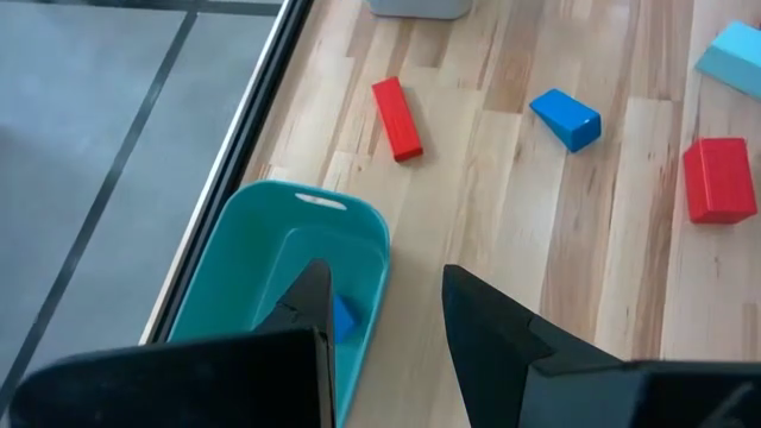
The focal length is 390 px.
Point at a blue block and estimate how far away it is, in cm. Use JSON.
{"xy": [572, 119], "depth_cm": 33.6}
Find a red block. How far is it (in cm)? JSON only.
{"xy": [717, 165], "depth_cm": 28.8}
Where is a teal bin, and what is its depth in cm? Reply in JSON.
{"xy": [289, 224], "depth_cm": 37.5}
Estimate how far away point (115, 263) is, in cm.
152.2
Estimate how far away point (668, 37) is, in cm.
36.1
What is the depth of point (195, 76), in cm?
173.6
